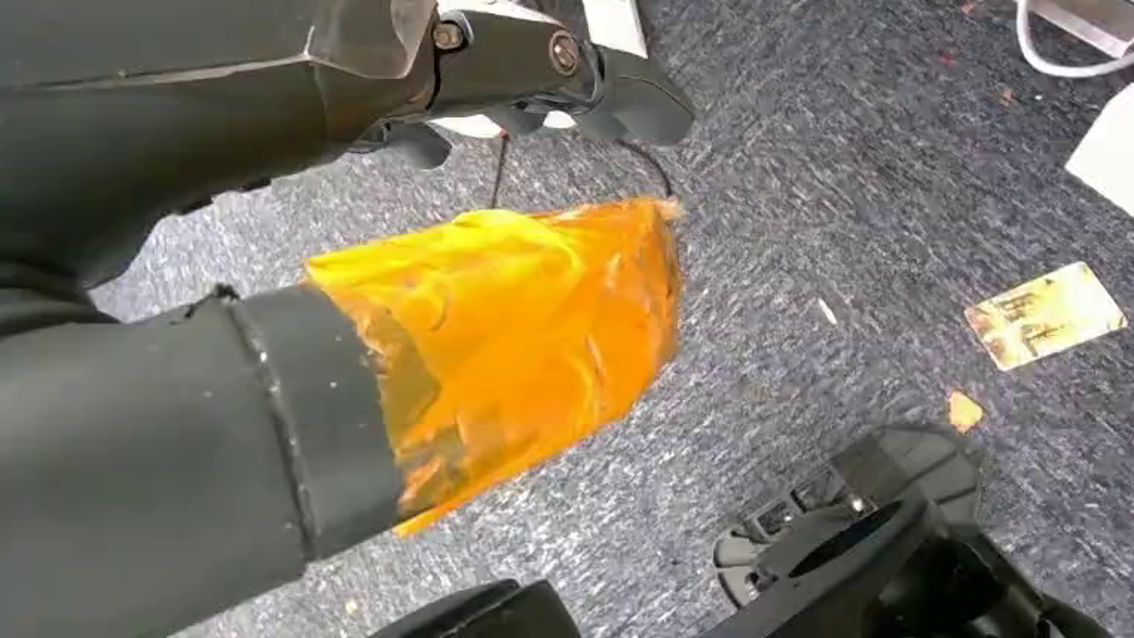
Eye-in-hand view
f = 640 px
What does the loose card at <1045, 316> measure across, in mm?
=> about 54 millimeters
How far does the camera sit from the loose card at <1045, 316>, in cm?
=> about 45.7 centimeters
